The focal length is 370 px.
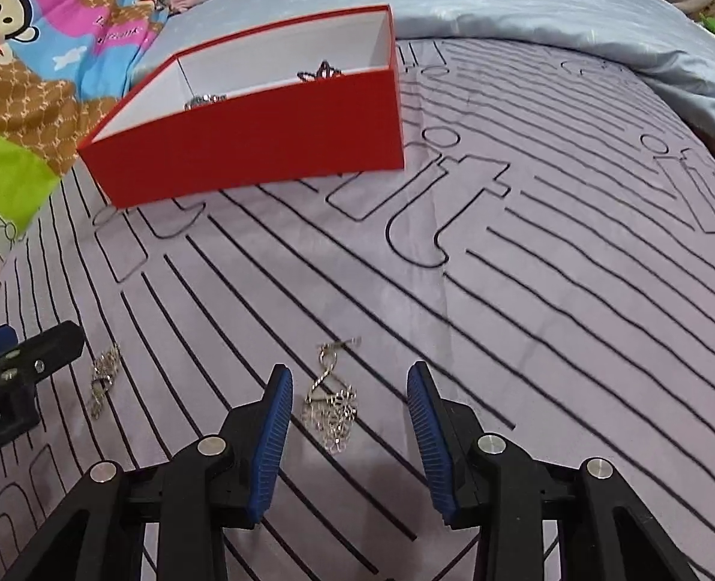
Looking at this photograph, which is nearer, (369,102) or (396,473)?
(396,473)

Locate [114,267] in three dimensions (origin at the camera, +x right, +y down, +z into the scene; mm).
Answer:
(-163, -15, 212)

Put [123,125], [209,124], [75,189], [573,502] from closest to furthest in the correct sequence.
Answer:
1. [573,502]
2. [209,124]
3. [123,125]
4. [75,189]

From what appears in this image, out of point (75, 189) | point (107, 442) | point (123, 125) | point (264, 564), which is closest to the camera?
point (264, 564)

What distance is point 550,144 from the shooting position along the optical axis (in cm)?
21.3

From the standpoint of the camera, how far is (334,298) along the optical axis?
0.566 feet

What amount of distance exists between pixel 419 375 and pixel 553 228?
0.12 m

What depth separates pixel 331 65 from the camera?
31.8 centimetres

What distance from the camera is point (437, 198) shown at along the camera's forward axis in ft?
0.65

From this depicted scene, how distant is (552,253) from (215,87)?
36.0 centimetres

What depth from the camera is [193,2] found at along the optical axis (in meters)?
0.67

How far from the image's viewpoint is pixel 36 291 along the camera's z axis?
0.703 ft

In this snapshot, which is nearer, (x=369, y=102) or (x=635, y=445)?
(x=635, y=445)

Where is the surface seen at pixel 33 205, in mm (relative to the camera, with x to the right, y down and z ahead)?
(-371, -96, 297)

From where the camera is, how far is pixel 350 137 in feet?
0.65

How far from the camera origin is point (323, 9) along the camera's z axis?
387mm

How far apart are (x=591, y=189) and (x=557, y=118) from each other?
0.08m

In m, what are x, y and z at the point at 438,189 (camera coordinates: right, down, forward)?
(0.046, -0.057, 0.202)

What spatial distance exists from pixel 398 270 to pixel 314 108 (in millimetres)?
97

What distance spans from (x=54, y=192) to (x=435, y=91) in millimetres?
400

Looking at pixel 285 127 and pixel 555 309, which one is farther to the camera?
pixel 285 127

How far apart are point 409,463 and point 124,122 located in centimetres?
32.2

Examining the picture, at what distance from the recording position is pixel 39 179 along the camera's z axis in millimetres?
323
